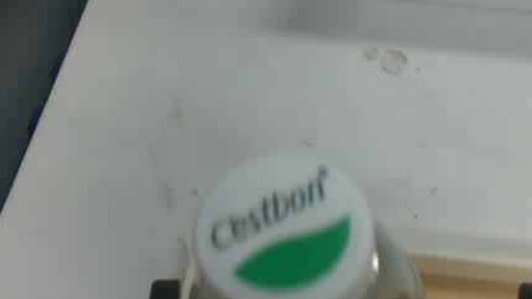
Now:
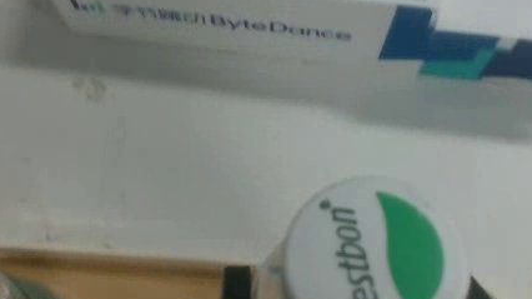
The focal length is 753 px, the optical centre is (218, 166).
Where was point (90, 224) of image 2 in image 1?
[395, 225]
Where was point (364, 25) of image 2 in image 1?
out of view
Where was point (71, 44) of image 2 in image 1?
[360, 9]
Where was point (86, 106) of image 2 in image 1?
[382, 81]
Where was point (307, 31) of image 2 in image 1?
out of view
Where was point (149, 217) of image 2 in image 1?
[476, 219]
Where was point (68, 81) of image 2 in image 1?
[357, 52]
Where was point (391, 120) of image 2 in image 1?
out of view
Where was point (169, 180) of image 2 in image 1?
[501, 173]
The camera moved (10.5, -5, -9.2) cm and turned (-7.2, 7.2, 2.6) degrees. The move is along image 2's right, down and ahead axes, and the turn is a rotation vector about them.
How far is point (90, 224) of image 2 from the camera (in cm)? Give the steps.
Match in image 1: (395, 225)
Lens distortion: small
Without the rotation = (395, 225) rotated by (7.2, -7.2, -2.6) degrees = (298, 124)
Parallax in x = 298 - 90 = 208 px
Pixels from centre = 298 - 218 = 80 px
Depth = (focal length · move right - pixels from centre · move ahead) / parallax = (753 · 10.5 - 80 · (-9.2)) / 208 = (7906.5 - (-736)) / 208 = 8642.5 / 208 = 41.6 cm
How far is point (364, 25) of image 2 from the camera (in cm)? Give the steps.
Match in image 1: out of view, so can't triangulate
Depth ≈ 38.2 cm
